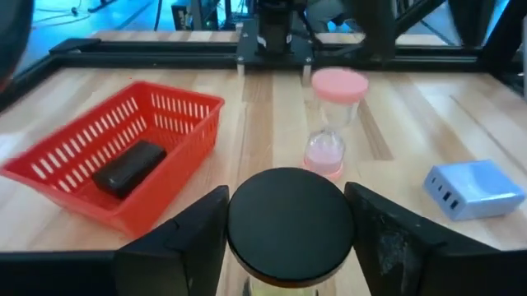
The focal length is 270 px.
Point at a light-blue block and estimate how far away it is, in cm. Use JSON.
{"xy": [473, 191], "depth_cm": 22.1}
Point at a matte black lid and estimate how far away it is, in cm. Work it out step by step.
Pixel: (290, 221)
Endpoints: (227, 224), (352, 230)
Size in the image = √((352 - 227)² + (230 - 224)²) = 125 px
Physical size ≈ 4.3 cm
Depth = focal length · physical size / size in the image = 270 · 4.3 / 125 = 9.3 cm
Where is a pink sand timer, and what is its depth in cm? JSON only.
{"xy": [339, 85], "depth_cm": 20.8}
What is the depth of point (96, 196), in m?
0.24
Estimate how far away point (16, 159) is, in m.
0.20
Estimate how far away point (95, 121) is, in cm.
25.8
